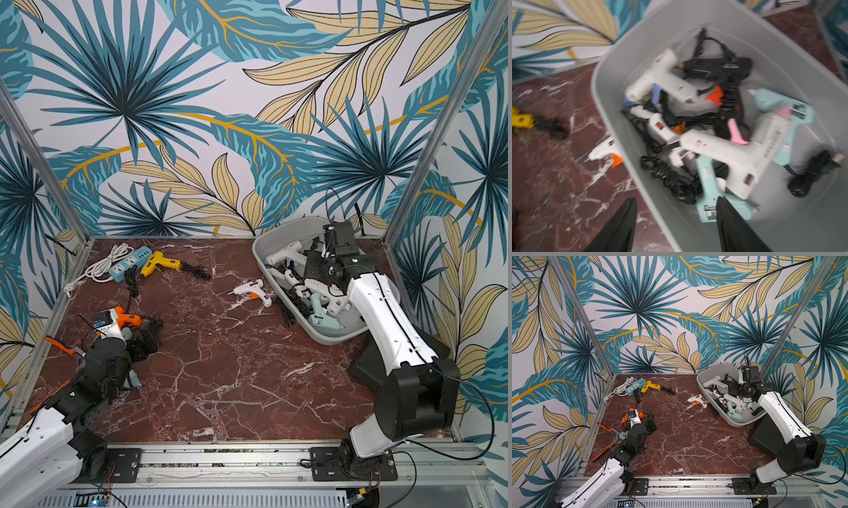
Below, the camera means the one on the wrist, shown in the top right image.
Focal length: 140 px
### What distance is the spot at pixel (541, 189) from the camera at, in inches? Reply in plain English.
The camera is separated from the spot at pixel (541, 189) by 14.0 inches.

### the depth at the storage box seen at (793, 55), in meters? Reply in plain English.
The depth of the storage box seen at (793, 55) is 0.240 meters.

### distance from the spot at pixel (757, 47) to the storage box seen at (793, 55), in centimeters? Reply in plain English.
The storage box seen at (793, 55) lies at a distance from the spot at pixel (757, 47) of about 6.8 centimeters.

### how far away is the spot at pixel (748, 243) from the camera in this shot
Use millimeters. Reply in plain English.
The camera sees the spot at pixel (748, 243) at a depth of 61 millimeters.

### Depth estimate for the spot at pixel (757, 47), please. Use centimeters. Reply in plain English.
The estimated depth of the spot at pixel (757, 47) from the camera is 28.5 centimeters.

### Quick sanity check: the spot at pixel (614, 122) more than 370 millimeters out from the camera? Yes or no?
no

